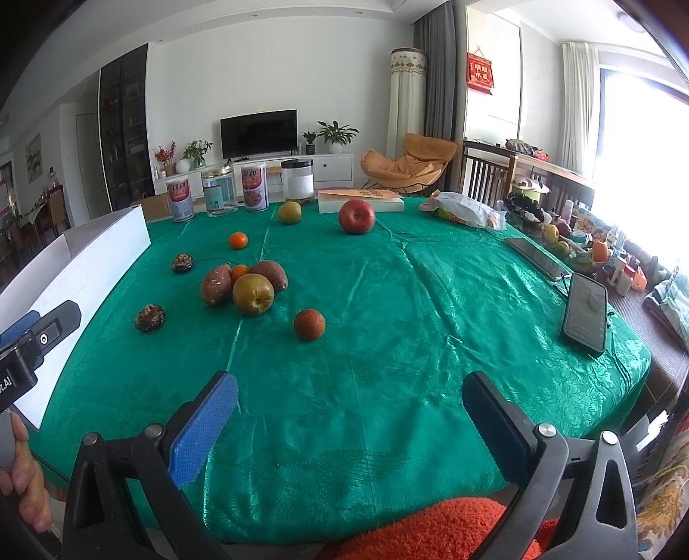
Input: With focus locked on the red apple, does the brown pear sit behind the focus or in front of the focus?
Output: in front of the focus
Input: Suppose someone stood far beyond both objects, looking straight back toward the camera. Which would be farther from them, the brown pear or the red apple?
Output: the brown pear
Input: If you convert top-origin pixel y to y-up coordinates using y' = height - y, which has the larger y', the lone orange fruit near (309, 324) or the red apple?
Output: the red apple
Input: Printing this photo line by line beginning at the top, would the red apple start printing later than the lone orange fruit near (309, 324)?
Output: no
